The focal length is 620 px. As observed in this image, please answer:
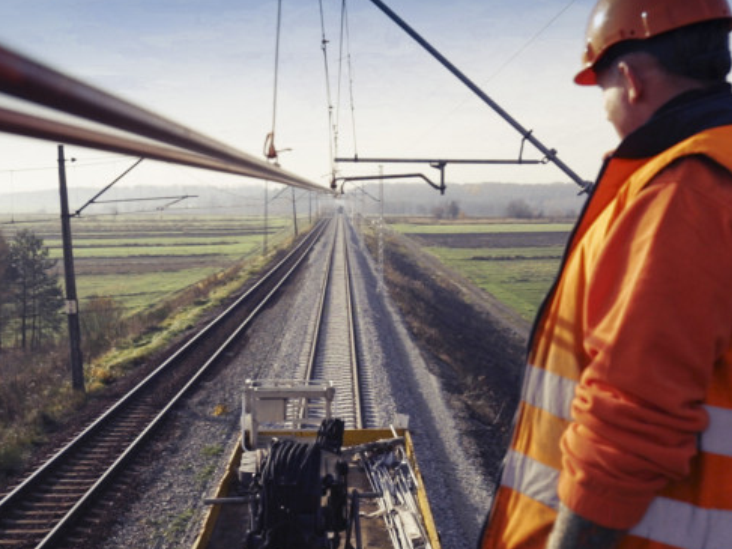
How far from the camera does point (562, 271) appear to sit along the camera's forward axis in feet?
5.16

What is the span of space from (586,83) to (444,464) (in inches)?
356

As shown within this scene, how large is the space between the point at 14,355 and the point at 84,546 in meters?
33.8

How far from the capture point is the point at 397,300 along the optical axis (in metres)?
26.9

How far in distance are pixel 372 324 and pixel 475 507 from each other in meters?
12.4

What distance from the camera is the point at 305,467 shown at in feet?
13.8

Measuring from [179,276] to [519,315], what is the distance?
110 ft

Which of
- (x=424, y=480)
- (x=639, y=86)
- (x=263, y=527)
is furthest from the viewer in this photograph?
(x=424, y=480)

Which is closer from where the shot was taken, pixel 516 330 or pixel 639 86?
pixel 639 86

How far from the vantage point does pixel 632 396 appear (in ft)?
4.08

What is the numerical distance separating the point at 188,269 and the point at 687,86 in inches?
2342

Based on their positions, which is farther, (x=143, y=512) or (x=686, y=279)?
(x=143, y=512)

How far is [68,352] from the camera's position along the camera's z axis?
2255cm

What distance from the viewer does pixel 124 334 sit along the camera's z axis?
22.7 metres

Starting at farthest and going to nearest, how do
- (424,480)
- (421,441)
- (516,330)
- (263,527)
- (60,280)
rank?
(60,280) > (516,330) > (421,441) > (424,480) > (263,527)

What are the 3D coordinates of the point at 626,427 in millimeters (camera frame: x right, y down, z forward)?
(510, 301, 1237)

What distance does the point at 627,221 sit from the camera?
1.30 m

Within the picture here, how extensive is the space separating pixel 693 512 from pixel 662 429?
27 centimetres

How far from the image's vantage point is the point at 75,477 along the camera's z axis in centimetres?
944

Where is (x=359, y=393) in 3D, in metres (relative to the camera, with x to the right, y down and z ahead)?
(-0.14, 2.57, 13.38)

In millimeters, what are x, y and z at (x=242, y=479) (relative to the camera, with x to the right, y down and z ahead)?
(-1279, 2111, 6356)

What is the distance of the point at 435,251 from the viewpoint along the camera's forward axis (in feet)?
208

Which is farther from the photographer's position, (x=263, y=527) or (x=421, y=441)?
(x=421, y=441)
